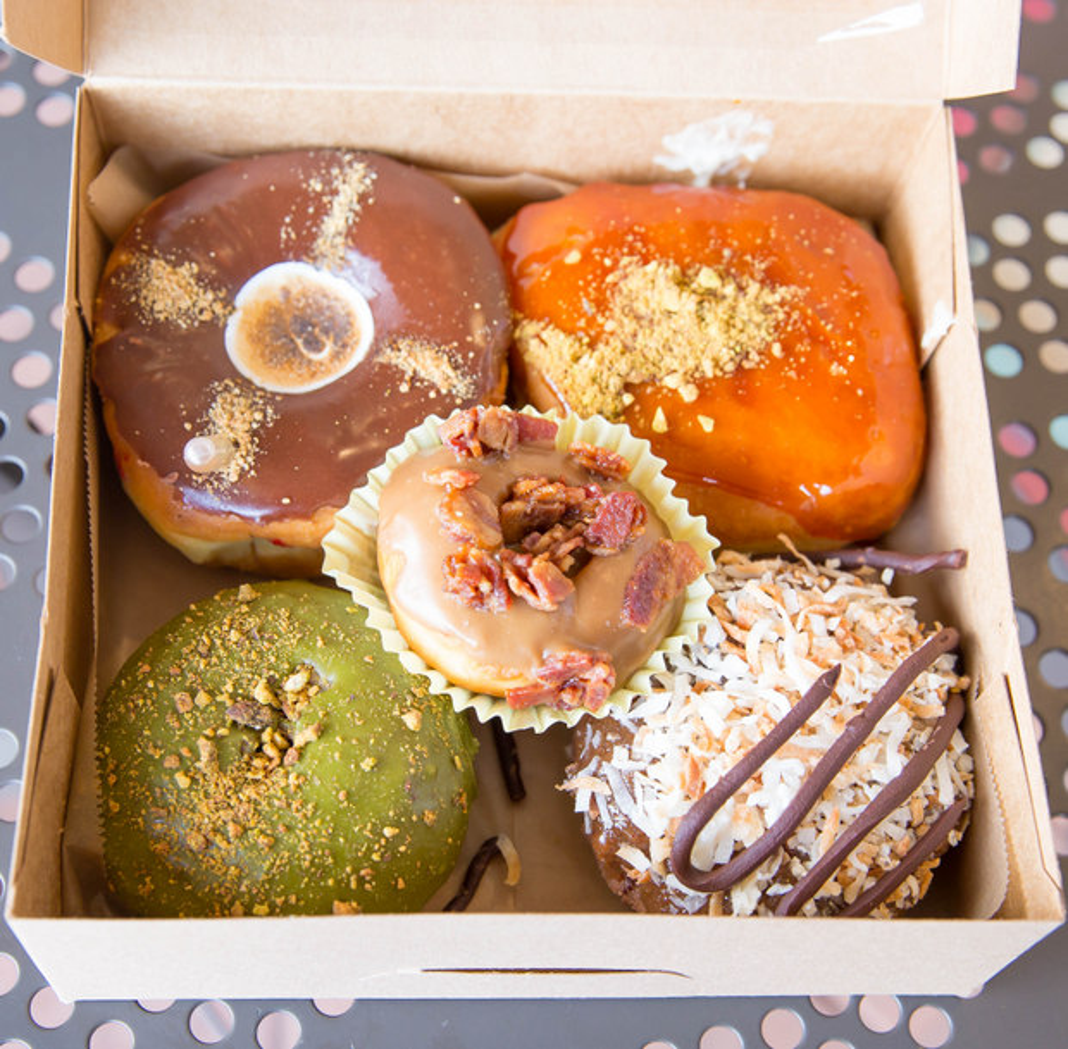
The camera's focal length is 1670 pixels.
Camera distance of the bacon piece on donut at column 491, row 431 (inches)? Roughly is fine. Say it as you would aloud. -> Thirteen inches.
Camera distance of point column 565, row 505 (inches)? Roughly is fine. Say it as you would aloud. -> Thirteen inches.
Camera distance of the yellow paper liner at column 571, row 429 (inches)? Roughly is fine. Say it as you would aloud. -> Fourteen inches.
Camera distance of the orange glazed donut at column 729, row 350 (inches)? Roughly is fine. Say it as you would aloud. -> Fourteen inches.
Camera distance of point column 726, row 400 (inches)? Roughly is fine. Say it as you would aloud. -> Fourteen inches.
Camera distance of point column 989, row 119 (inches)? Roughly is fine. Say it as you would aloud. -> Sixteen inches.
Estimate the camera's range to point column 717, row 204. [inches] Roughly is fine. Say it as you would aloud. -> Fifteen inches.
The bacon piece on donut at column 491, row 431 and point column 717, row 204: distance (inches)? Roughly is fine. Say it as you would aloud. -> Four inches.
